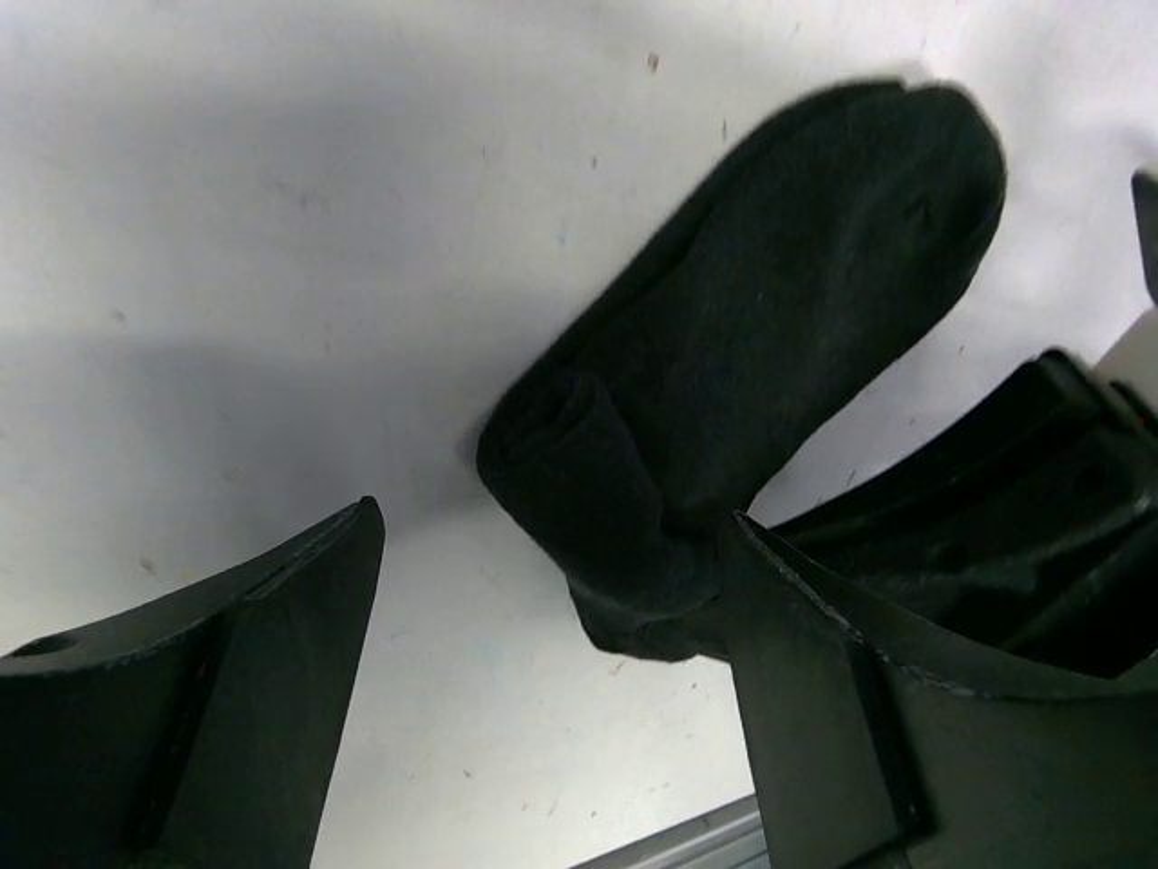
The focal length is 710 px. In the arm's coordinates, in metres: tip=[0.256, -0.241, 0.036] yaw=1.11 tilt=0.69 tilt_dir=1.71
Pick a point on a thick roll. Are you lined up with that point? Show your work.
Thick roll: at (588, 498)
Spot straight below the gripper: (512, 489)
Error right in the picture ≈ 0.015 m
Error up in the picture ≈ -0.004 m
Picture right, in the arm's axes = (cos(yaw), sin(yaw)) = (cos(1.11), sin(1.11)) = (0.445, 0.896)
Picture up, in the arm's axes = (-sin(yaw), cos(yaw)) = (-0.896, 0.445)
Move = error right × picture right + error up × picture up = 0.015 × (0.445, 0.896) + (-0.004) × (-0.896, 0.445) = (0.010, 0.012) m
New position = tip + move = (0.256, -0.241) + (0.010, 0.012) = (0.266, -0.229) m
Length of the move = √(0.010² + 0.012²) = 0.016 m
Lined up (within 0.02 m)? 0.016 < 0.02, so yes
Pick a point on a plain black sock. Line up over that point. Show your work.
Plain black sock: at (778, 308)
Spot straight below the gripper: (512, 489)
Error right in the picture ≈ 0.080 m
Error up in the picture ≈ 0.027 m
Picture right, in the arm's axes = (cos(yaw), sin(yaw)) = (cos(1.11), sin(1.11)) = (0.445, 0.896)
Picture up, in the arm's axes = (-sin(yaw), cos(yaw)) = (-0.896, 0.445)
Move = error right × picture right + error up × picture up = 0.080 × (0.445, 0.896) + 0.027 × (-0.896, 0.445) = (0.011, 0.084) m
New position = tip + move = (0.256, -0.241) + (0.011, 0.084) = (0.267, -0.157) m
Length of the move = √(0.011² + 0.084²) = 0.085 m
Lined up already (within 0.02 m)? 0.085 ≥ 0.02, so no
